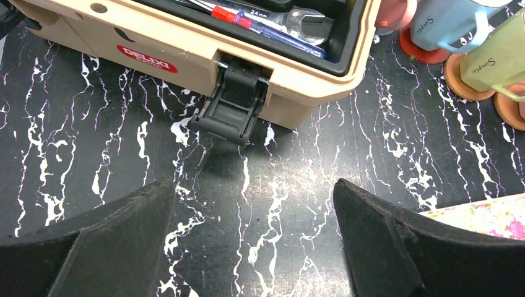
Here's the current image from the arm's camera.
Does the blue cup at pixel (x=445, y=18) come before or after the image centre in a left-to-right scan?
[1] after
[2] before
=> 1
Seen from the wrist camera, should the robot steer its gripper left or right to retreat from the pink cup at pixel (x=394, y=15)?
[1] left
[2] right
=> 1
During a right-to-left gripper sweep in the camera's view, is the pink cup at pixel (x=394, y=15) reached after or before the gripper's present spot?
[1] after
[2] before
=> 2
